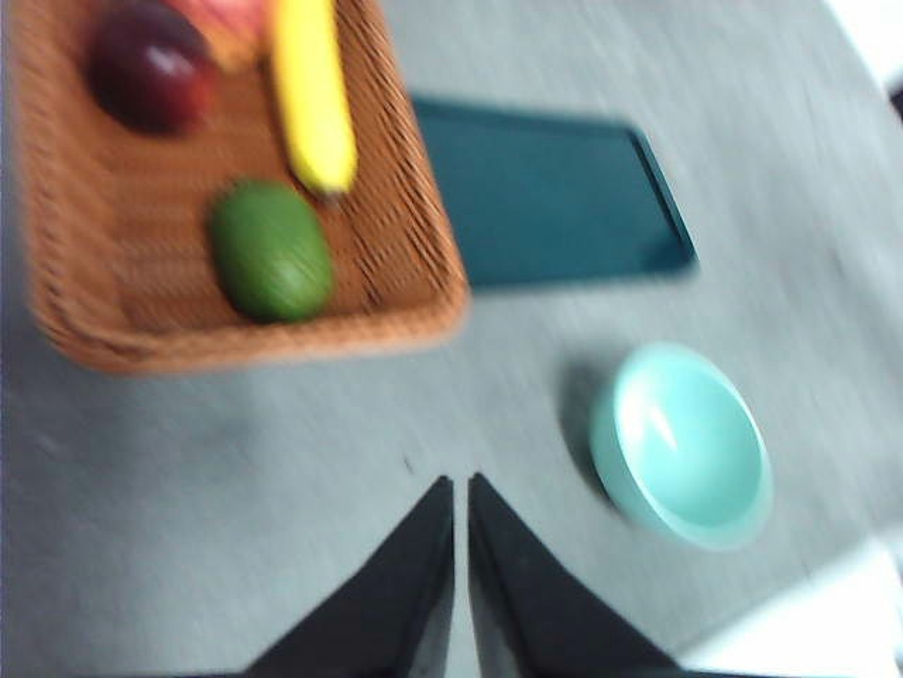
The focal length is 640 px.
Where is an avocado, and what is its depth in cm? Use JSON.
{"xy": [274, 250], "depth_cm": 30.4}
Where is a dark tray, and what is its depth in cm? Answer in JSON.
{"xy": [552, 191], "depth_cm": 51.2}
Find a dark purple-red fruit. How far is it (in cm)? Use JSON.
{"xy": [148, 69], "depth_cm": 31.8}
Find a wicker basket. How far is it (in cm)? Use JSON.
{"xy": [409, 302], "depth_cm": 36.3}
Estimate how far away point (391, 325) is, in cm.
31.8
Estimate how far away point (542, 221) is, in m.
0.493
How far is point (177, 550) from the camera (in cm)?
29.4
